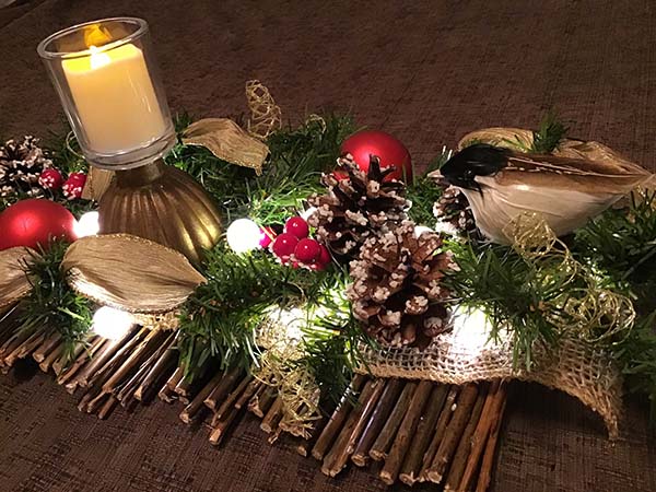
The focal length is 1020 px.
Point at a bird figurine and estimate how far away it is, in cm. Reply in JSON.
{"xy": [538, 187], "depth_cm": 51.2}
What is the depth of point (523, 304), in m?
0.50
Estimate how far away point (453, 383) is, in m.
0.53
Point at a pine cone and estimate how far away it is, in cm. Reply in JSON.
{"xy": [401, 287], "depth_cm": 50.5}
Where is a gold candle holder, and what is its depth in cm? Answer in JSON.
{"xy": [128, 133], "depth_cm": 55.9}
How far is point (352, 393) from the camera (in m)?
0.54
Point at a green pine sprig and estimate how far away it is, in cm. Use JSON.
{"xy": [54, 300], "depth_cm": 57.7}
